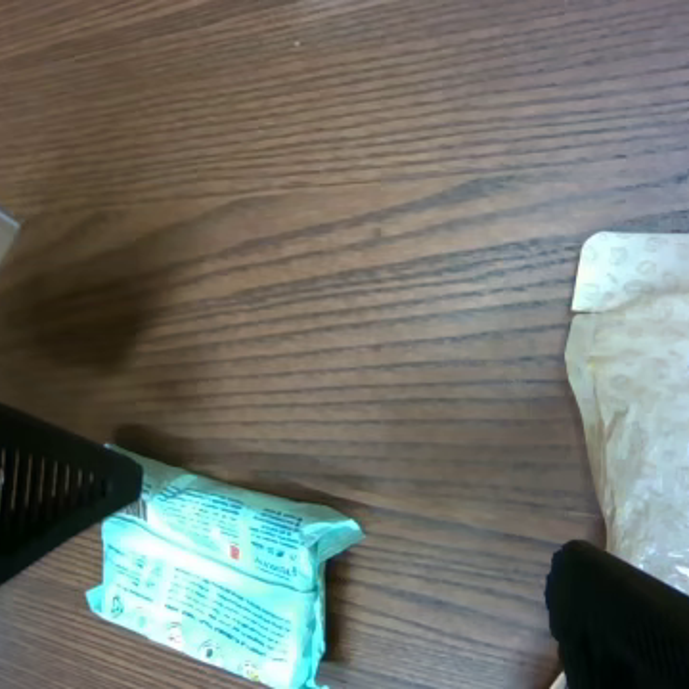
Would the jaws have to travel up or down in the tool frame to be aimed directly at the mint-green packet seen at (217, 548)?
Shift down.
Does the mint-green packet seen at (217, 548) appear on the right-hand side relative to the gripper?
nope
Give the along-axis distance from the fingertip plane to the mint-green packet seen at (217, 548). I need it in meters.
Close to 0.120 meters.
